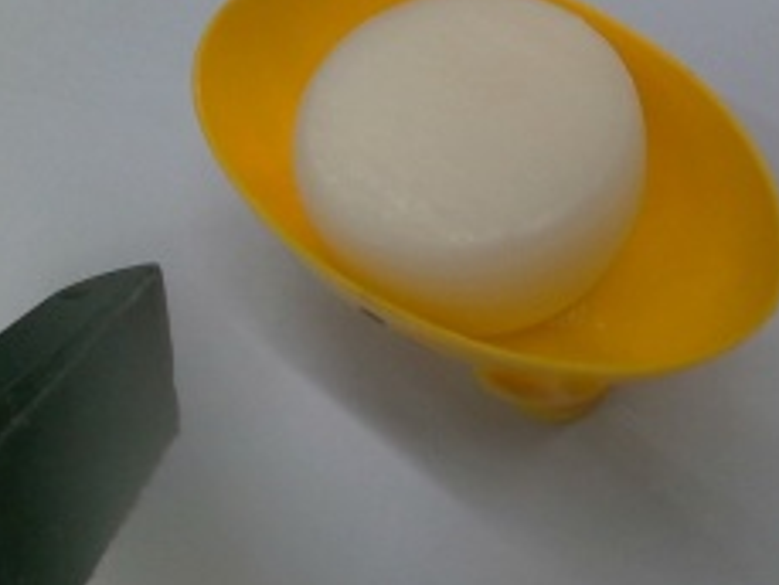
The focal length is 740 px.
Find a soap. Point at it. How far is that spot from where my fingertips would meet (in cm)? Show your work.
Where the fingertips would meet: at (516, 284), depth ≈ 11.2 cm
Soap: at (471, 130), depth ≈ 13.8 cm
Ahead = object depth - fingertip depth = 13.8 - 11.2 = 2.6 cm
Right of the fingertips ≈ -0.6 cm
Down from the fingertips ≈ -2.7 cm
Straight-line distance = √(ahead² + right² + down²) = √(2.6² + (-0.6)² + (-2.7)²) = 3.8 cm
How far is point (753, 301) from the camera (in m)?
0.125
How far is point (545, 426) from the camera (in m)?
0.166
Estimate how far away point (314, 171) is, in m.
0.139
